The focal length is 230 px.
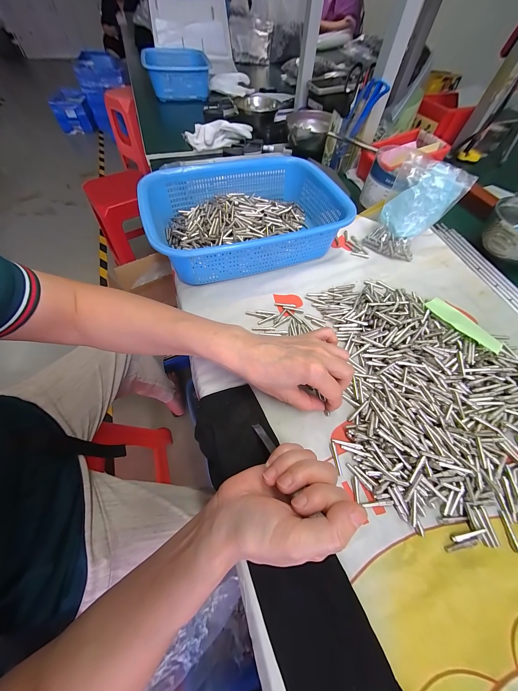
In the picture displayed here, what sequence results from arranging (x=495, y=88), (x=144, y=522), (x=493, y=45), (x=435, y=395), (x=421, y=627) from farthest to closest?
(x=493, y=45) > (x=495, y=88) > (x=144, y=522) > (x=435, y=395) > (x=421, y=627)

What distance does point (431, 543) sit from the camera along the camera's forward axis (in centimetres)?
19.4

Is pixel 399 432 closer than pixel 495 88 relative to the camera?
Yes

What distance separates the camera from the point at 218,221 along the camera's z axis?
379 millimetres

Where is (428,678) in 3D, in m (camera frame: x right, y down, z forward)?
(0.116, 0.228, 0.156)

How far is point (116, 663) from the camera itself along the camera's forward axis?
160 millimetres

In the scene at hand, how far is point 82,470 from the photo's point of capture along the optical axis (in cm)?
36.2

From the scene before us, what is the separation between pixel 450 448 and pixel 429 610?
0.126 meters

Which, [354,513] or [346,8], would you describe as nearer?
[354,513]

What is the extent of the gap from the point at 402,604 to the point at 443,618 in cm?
2.9

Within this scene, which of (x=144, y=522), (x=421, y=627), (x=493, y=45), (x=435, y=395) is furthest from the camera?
(x=493, y=45)

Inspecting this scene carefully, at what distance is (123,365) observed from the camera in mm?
593

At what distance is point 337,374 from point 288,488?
4.34 inches

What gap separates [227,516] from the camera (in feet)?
0.528

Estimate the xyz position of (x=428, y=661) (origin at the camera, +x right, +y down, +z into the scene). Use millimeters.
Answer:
(119, 223, 161)

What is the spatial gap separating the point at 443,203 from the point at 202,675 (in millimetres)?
1064

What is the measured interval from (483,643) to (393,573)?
0.065 meters

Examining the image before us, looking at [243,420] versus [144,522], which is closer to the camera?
[243,420]

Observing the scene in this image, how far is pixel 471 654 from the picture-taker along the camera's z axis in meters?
0.162

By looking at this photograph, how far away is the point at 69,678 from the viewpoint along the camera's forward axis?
0.164m

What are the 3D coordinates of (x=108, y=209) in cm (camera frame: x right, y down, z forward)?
(-65.7, -59.2, 99.7)

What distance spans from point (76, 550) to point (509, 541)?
1.589ft

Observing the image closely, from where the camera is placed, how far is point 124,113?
1.696 metres
